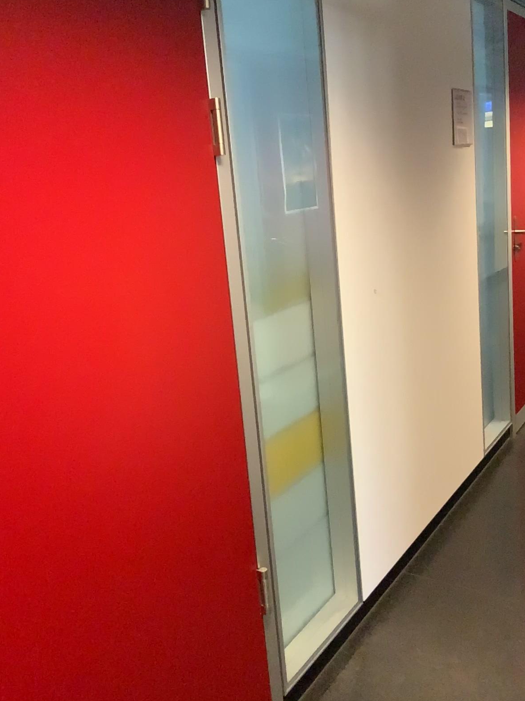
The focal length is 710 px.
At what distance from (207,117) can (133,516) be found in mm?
850

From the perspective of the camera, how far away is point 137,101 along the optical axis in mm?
1365

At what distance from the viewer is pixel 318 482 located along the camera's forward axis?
7.27ft

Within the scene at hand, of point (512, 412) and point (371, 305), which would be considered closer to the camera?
point (371, 305)

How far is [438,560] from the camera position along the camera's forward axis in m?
2.65

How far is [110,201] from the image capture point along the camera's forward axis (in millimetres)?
1330

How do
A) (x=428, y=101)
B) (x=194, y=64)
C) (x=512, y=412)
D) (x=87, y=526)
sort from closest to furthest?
(x=87, y=526) → (x=194, y=64) → (x=428, y=101) → (x=512, y=412)

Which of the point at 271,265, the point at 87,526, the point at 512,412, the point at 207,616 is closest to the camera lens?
the point at 87,526

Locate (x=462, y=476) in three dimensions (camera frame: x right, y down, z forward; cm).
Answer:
(87, 54, 309)

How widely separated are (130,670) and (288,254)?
1.16 metres

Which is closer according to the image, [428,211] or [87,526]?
[87,526]

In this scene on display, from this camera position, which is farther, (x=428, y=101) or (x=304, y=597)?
(x=428, y=101)

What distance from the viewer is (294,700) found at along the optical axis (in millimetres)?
2043

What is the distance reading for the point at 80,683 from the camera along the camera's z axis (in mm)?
1350

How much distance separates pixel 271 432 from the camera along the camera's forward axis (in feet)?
6.67

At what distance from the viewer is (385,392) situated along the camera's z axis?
2.38 metres

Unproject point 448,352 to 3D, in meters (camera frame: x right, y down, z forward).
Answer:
(0.76, 0.01, 2.87)

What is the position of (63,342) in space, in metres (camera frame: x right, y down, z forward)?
(-0.35, -0.01, 1.27)

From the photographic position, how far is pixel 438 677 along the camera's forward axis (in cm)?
207

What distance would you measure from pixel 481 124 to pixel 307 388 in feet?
5.59

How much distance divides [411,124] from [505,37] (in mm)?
1311

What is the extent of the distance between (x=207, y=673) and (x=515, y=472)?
6.84 feet

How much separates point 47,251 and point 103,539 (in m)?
0.55
